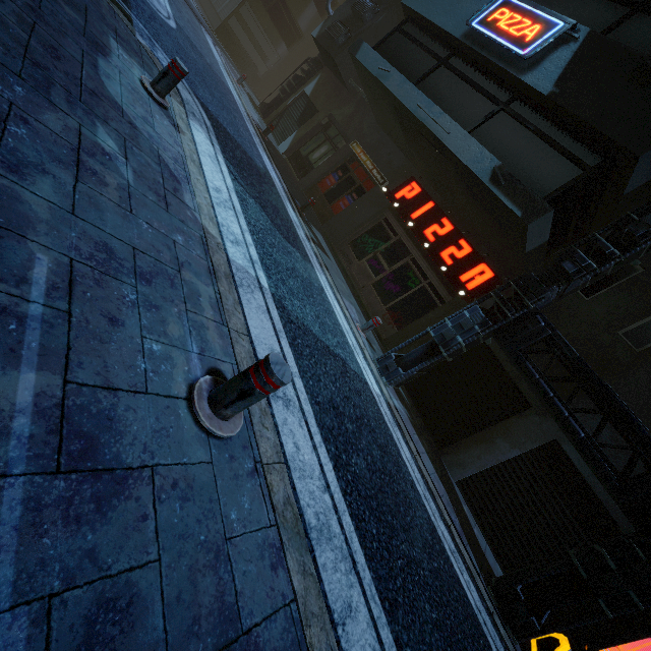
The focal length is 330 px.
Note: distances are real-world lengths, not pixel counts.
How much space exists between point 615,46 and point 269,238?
7.91m

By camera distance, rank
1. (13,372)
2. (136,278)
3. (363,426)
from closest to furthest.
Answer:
(13,372), (136,278), (363,426)

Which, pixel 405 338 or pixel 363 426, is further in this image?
pixel 405 338

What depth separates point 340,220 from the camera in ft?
40.8

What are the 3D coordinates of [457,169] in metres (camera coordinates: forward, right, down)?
(7.87, 3.19, -3.78)

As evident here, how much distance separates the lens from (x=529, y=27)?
7.45m

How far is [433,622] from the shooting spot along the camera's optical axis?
11.0ft

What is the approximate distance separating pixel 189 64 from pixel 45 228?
9.13m

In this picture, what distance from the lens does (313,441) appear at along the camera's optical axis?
3248mm

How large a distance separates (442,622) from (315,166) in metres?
15.3

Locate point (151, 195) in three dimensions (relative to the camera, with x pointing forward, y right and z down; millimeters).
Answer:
(3145, -1685, -1253)

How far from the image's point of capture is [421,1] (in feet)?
31.7

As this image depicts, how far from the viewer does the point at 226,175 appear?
5734mm

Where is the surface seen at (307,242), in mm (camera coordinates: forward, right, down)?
(9086, -497, -2314)

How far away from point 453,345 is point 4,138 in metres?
7.00

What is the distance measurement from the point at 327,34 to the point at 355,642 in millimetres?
18436

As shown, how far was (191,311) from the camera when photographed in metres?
2.69

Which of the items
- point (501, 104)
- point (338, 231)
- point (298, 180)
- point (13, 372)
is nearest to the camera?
point (13, 372)

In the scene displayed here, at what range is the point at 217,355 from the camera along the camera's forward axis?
2660 millimetres

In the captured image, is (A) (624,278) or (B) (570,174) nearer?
(B) (570,174)

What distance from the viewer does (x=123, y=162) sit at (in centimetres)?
305

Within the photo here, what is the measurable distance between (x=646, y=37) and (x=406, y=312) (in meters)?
7.72

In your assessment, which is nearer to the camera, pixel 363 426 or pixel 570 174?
pixel 363 426
